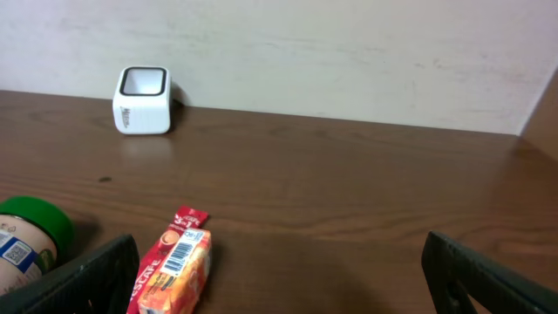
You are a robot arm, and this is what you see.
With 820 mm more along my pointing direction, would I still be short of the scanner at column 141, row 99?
nope

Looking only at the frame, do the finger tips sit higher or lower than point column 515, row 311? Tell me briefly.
In the frame, the finger tips appear higher than point column 515, row 311.

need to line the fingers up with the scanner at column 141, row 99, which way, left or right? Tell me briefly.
Hmm, left.

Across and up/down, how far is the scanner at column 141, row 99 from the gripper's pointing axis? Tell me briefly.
It's 220 mm to the left and 35 mm down.

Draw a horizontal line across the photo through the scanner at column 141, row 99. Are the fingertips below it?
Yep.

